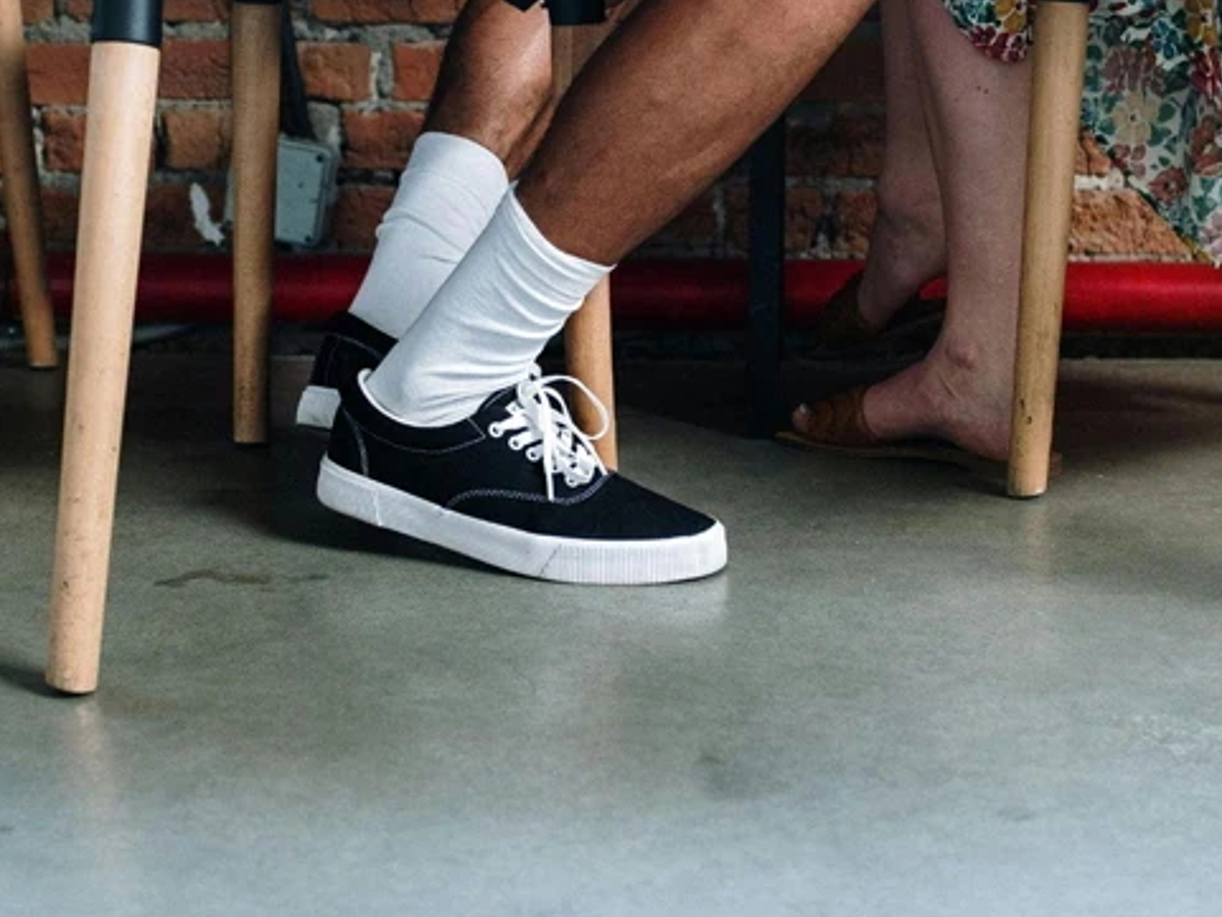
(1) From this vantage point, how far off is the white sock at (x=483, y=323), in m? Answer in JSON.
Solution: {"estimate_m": 2.064}
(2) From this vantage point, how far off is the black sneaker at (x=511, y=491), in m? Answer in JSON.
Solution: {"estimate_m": 2.068}
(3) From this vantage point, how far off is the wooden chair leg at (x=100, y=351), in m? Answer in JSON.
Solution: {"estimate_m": 1.821}
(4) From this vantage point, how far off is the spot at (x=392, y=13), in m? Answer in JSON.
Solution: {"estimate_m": 2.927}
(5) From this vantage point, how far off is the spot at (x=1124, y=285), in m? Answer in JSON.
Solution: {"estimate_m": 2.798}
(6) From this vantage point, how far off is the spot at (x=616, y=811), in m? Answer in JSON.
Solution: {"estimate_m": 1.672}
